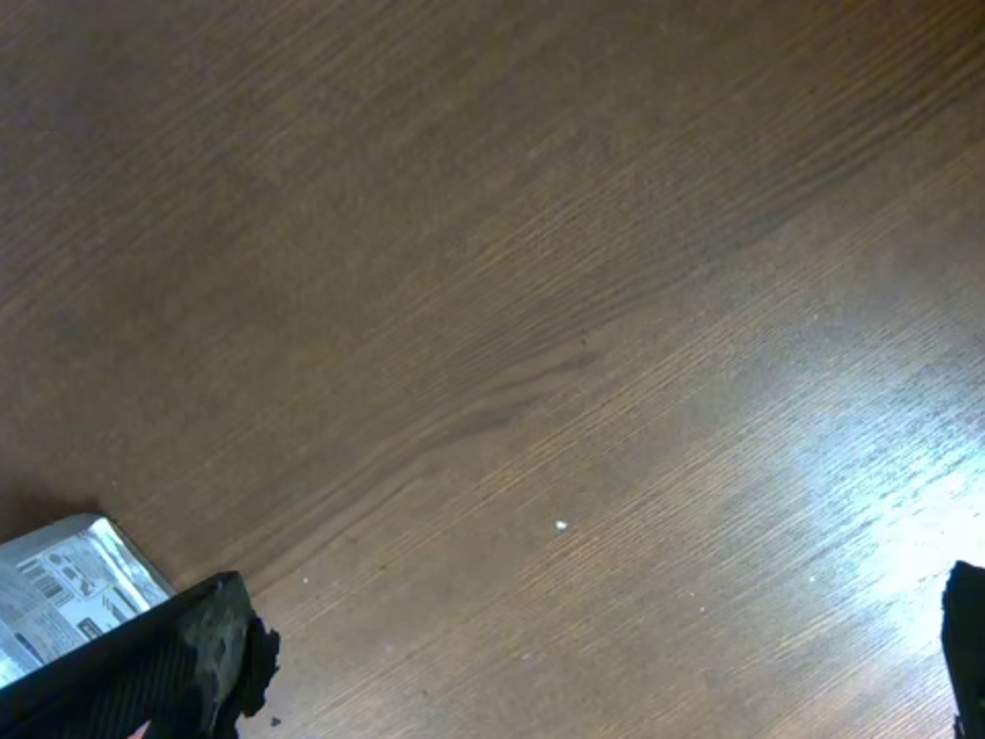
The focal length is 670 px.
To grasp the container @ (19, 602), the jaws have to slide left.
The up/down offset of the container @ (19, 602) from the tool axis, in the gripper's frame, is 0.12 m down.
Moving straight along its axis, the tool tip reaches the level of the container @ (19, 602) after 0.12 m.
